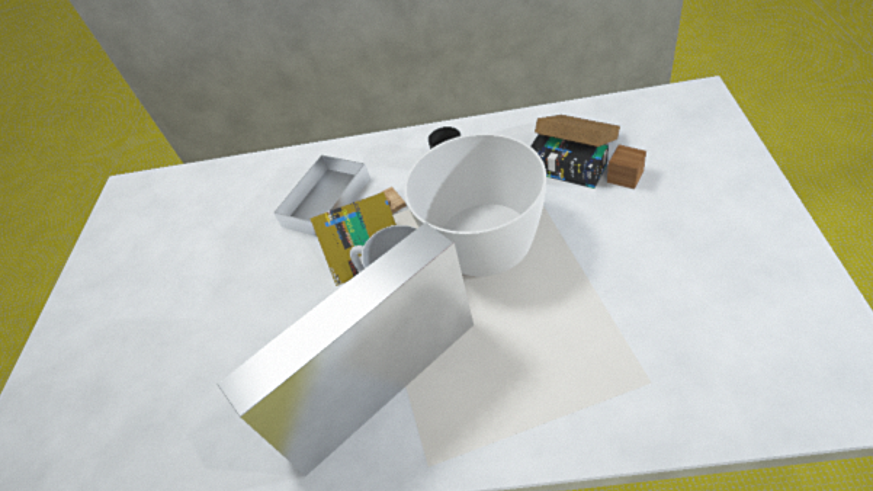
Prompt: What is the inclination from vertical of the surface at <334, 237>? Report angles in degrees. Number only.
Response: 50

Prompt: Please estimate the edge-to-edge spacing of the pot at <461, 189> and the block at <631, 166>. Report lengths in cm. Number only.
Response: 12.1

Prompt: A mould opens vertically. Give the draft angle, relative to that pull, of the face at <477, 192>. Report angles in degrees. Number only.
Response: 15

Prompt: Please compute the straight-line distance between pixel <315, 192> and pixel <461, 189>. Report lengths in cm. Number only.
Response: 25.1

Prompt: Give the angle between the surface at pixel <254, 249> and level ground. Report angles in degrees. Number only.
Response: 0

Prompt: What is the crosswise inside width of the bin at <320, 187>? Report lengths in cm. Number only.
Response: 8.1

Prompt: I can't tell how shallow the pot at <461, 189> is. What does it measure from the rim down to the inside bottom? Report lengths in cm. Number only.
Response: 11.1

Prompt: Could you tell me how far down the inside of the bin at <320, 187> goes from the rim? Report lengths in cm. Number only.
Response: 3.0

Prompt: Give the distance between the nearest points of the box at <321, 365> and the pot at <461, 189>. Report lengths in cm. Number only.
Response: 2.9

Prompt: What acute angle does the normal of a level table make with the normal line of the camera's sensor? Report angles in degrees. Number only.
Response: 42

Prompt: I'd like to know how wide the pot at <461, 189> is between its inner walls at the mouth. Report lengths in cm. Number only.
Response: 17.3

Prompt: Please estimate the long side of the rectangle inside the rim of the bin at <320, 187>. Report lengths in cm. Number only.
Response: 13.1

